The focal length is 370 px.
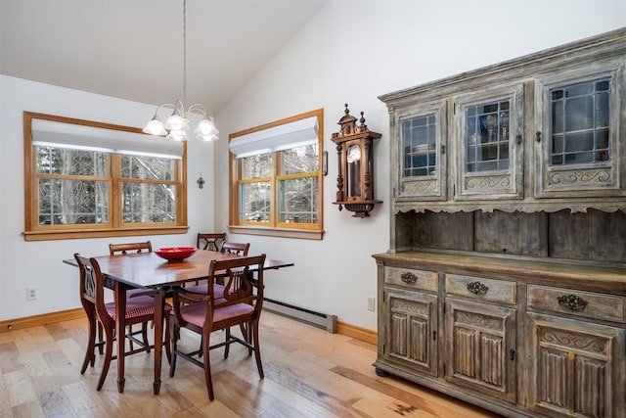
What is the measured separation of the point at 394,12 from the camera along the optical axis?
10.4ft

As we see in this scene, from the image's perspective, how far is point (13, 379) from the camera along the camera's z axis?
263cm

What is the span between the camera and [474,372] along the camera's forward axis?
2209mm

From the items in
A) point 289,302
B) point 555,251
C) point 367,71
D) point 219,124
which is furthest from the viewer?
point 219,124

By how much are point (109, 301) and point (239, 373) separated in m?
2.34

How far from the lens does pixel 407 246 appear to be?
2.90m

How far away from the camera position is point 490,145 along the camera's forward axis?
2281 millimetres

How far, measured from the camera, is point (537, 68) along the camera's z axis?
206 centimetres

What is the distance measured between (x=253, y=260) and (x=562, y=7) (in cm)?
257

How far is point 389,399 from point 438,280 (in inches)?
32.5

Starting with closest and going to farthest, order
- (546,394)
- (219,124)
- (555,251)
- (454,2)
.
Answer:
(546,394) → (555,251) → (454,2) → (219,124)

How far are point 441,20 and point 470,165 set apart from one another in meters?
1.32

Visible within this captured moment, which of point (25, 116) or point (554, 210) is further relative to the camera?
point (25, 116)

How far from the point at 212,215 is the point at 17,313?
94.7 inches

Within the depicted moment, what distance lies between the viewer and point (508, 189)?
2180 millimetres

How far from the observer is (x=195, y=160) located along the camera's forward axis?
199 inches

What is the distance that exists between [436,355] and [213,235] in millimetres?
3345

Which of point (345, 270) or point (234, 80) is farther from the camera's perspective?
point (234, 80)

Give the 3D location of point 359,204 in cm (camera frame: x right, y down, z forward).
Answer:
(41, -4, 321)

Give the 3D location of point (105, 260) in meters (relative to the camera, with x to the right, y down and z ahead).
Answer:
(-1.72, 0.43, 3.04)

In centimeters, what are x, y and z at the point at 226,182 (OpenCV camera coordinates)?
(-119, -36, 504)

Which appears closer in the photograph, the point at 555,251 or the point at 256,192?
the point at 555,251

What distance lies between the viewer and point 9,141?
3.63 m
